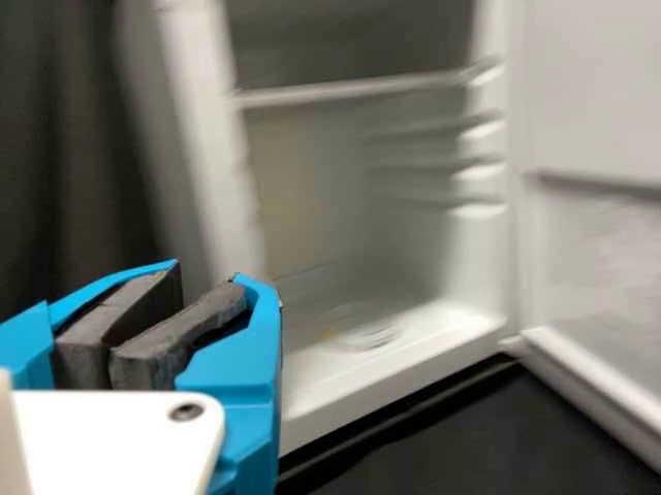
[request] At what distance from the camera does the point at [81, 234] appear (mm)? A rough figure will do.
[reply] 538 mm.
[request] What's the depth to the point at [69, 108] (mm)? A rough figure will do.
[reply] 517 mm.
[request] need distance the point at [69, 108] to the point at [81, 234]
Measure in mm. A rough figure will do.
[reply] 140 mm.
